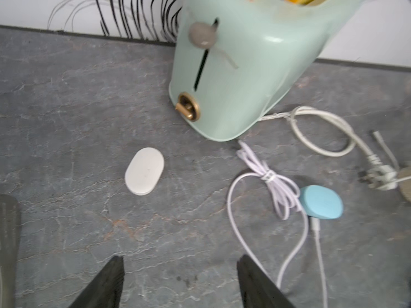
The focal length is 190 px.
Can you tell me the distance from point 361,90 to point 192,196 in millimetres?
426

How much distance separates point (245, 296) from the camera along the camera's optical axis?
86 millimetres

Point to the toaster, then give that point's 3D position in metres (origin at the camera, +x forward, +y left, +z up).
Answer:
[246,74], at (0.178, -0.036, 0.068)

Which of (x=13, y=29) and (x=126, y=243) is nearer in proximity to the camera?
(x=126, y=243)

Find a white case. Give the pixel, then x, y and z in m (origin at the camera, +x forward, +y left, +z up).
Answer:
[144, 171], at (0.227, 0.078, -0.021)

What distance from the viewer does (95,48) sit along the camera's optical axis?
0.966 feet

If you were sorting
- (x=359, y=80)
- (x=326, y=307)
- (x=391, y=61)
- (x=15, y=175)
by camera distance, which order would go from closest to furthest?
1. (x=15, y=175)
2. (x=326, y=307)
3. (x=359, y=80)
4. (x=391, y=61)

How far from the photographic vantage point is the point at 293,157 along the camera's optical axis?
33.3 cm

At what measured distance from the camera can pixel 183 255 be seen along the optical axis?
0.232 metres

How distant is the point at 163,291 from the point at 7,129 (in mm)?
283

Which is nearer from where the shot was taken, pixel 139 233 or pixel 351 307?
pixel 139 233

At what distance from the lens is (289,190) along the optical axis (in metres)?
0.269

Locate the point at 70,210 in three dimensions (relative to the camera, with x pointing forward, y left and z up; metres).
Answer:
(0.210, 0.168, -0.066)

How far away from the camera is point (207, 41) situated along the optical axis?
0.515ft

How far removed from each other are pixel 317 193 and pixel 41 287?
36.4 centimetres

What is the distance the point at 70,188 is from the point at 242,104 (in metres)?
0.232

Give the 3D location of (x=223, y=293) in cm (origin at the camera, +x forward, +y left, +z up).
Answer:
(23.2, -2.1, -16.0)

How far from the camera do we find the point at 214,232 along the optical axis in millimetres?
253

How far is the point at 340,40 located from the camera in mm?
446
